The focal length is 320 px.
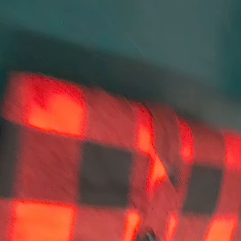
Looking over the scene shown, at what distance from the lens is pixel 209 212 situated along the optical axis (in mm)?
271

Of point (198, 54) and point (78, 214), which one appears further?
point (198, 54)

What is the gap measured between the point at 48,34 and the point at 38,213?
0.346 ft

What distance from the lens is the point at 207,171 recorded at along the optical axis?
0.259m

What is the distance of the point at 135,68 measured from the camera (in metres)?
0.250

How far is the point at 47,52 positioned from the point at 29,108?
49 mm

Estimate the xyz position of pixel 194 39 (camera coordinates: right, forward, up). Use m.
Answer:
(0.063, 0.275, 0.066)

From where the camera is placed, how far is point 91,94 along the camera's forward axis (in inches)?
7.97

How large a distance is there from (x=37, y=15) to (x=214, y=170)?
0.572ft

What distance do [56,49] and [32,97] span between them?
0.158ft

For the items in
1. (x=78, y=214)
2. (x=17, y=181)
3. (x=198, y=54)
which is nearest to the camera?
(x=17, y=181)

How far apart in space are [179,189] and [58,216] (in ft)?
0.316

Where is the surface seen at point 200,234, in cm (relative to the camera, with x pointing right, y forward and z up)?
(6.5, 27.3, -8.7)

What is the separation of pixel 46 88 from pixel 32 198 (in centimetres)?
6.0

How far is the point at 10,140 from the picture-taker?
17.6cm

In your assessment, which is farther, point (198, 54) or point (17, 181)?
point (198, 54)

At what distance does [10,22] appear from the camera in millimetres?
192

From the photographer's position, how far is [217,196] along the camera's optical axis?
271 millimetres

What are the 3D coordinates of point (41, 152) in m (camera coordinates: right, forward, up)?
(-0.046, 0.183, -0.017)

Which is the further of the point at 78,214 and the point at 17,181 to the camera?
the point at 78,214

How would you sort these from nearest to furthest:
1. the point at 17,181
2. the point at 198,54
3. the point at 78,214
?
the point at 17,181, the point at 78,214, the point at 198,54

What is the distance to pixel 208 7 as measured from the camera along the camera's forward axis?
274 mm

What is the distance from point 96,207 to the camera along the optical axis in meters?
0.209
